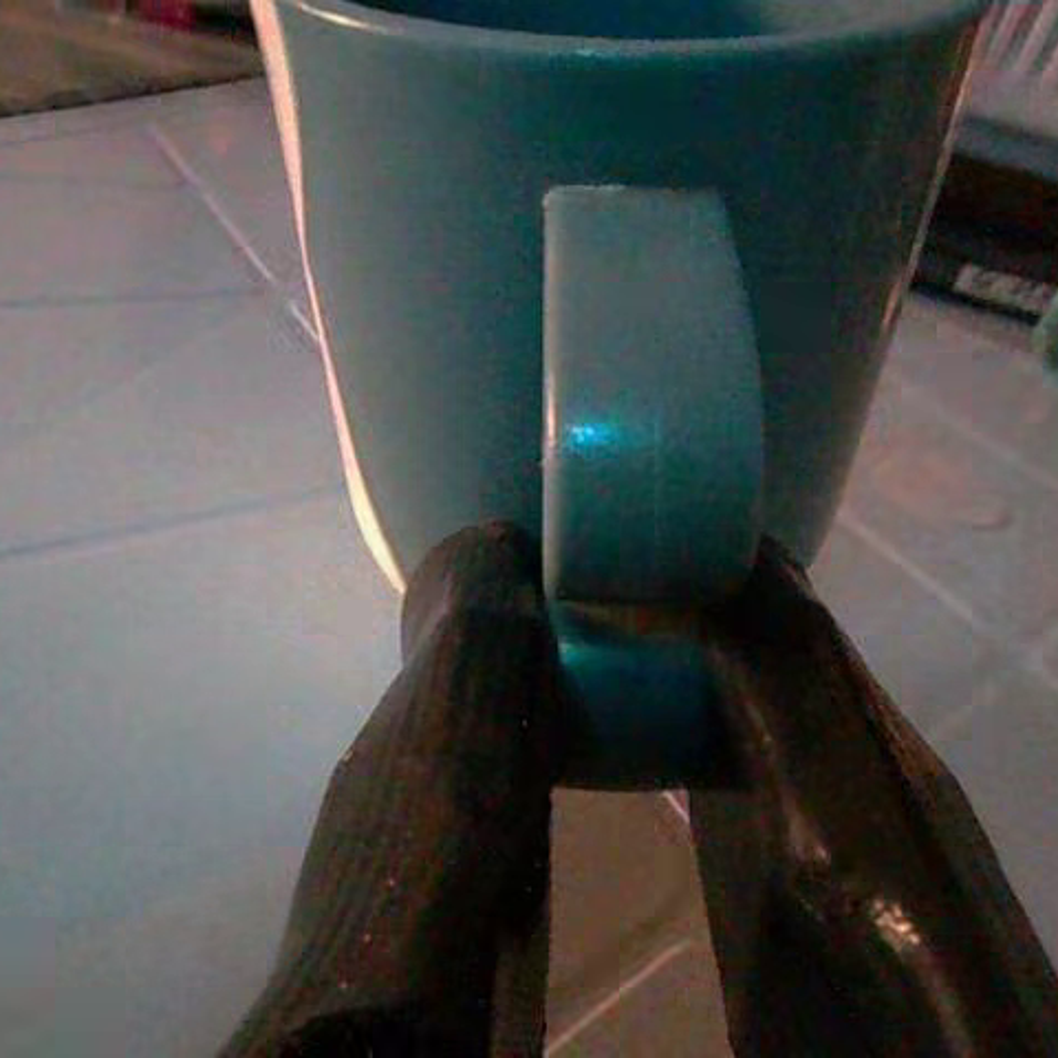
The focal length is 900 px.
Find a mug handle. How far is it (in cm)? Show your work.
Position in the image: (653, 406)
Edge pixels: (545, 393), (759, 393)
Apparent size = 759 − 545 = 214 px
Physical size ≈ 1.5 cm
Depth = focal length × physical size / apparent size = 900 × 1.5 / 214 = 6.3 cm
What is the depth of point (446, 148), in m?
0.076
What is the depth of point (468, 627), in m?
0.072
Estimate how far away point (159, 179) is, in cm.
33.1
